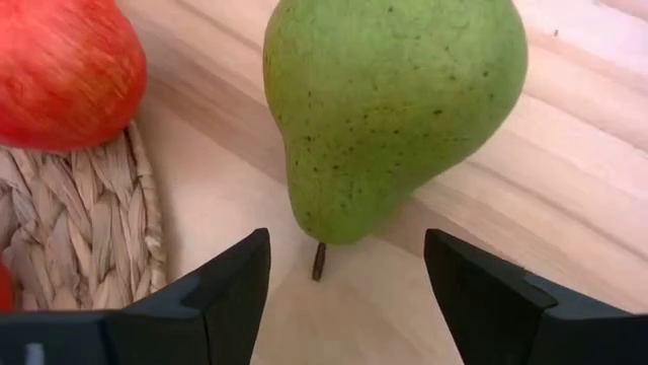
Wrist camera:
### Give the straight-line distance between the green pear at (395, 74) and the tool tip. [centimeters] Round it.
The gap is 6 cm.

